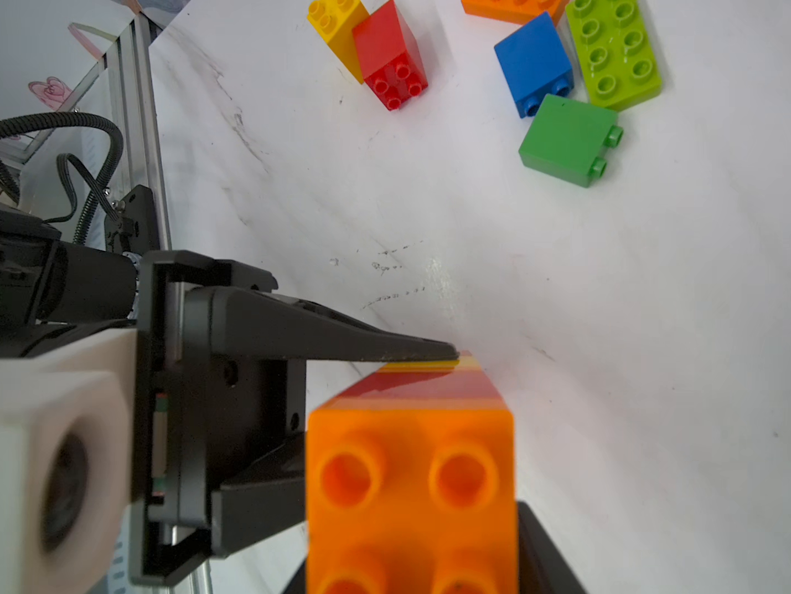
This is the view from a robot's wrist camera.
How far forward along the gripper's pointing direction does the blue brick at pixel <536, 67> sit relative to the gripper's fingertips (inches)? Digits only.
6.6

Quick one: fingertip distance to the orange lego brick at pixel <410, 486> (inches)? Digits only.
1.8

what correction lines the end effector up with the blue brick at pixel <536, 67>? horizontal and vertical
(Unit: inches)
right: 2.1, up: 4.4

